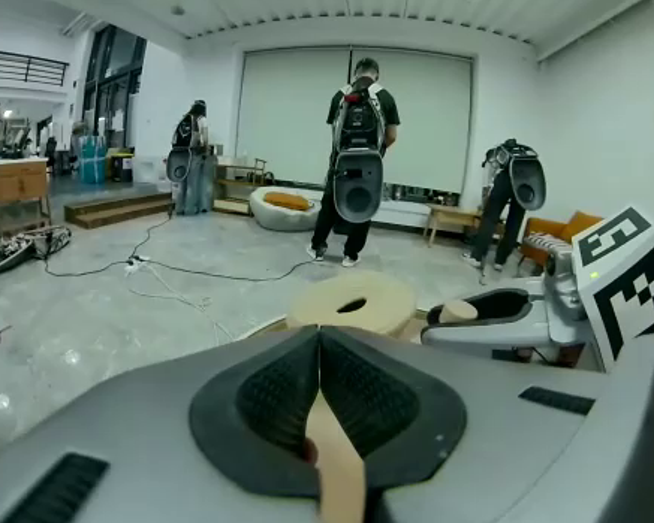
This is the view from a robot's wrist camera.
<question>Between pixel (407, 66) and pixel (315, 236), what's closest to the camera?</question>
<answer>The closer one is pixel (315, 236).</answer>
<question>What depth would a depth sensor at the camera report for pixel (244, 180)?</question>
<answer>Roughly 11.1ft from the viewpoint.</answer>
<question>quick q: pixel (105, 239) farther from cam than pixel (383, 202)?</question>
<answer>no</answer>
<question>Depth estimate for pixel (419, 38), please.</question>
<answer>Pixel (419, 38) sits about 6.8ft away.</answer>
